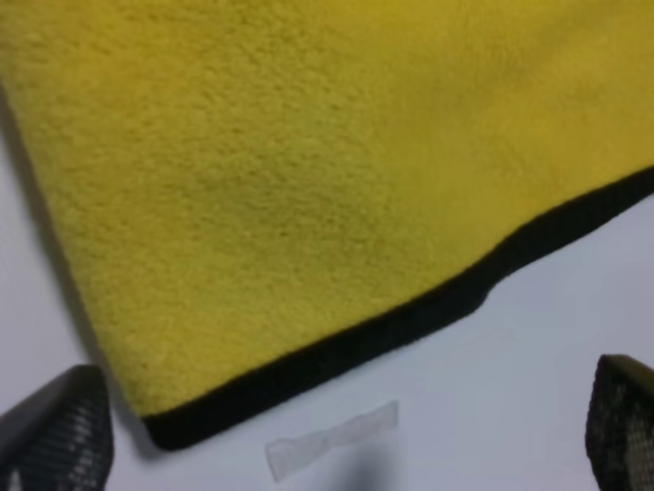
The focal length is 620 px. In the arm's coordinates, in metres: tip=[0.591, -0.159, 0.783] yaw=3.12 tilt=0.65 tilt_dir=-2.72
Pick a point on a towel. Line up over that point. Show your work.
Towel: at (409, 318)
Where the gripper would land: (290, 373)
Gap right in the picture: about 0.031 m
Gap up in the picture: about 0.009 m
Picture right, in the arm's axes = (cos(yaw), sin(yaw)) = (cos(3.12), sin(3.12)) = (-1.000, 0.022)
Picture up, in the arm's axes = (-sin(yaw), cos(yaw)) = (-0.022, -1.000)
Move = gap right * picture right + gap up * picture up = 0.031 * (-1.000, 0.022) + 0.009 * (-0.022, -1.000) = (-0.031, -0.008) m
New position = tip + move = (0.591, -0.159) + (-0.031, -0.008) = (0.560, -0.167) m
Distance to move = sqrt((-0.031)^2 + (-0.008)^2) = 0.032 m
Already lined up (within 0.02 m)? 0.032 >= 0.02, so no
